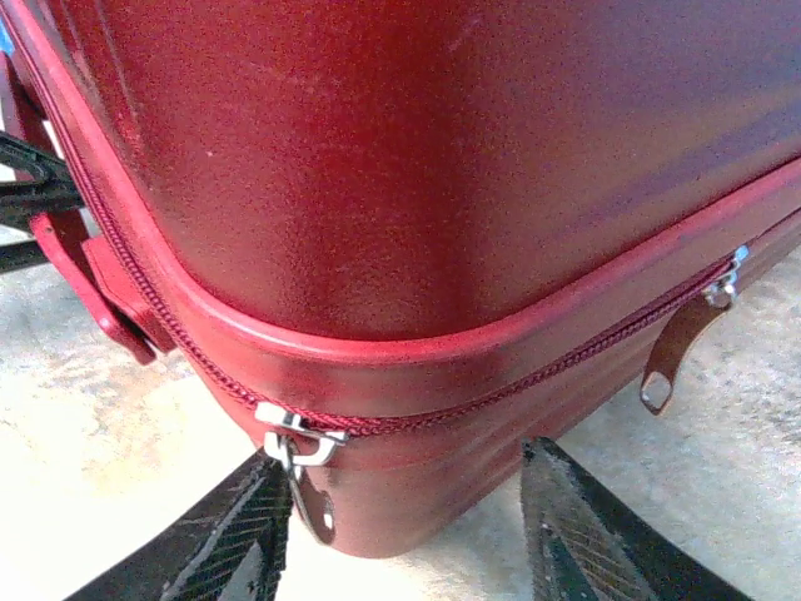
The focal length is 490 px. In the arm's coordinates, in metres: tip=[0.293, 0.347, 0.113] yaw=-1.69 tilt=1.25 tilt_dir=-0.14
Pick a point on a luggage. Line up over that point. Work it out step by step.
Luggage: pixel (438, 162)
Going straight down, the gripper lands at: (408, 464)
Error right in the image ≈ 0.000 m
Error up in the image ≈ 0.001 m
Image right, in the arm's axes = (cos(yaw), sin(yaw)) = (cos(-1.69), sin(-1.69)) = (-0.119, -0.993)
Image up, in the arm's axes = (-sin(yaw), cos(yaw)) = (0.993, -0.119)
Move = error right × image right + error up × image up = 0.000 × (-0.119, -0.993) + 0.001 × (0.993, -0.119) = (0.001, 0.000) m
New position = tip + move = (0.293, 0.347) + (0.001, 0.000) = (0.294, 0.347) m
Distance to move = √(0.001² + 0.000²) = 0.001 m
Lined up to begin with (within 0.02 m)? 0.001 < 0.02, so yes
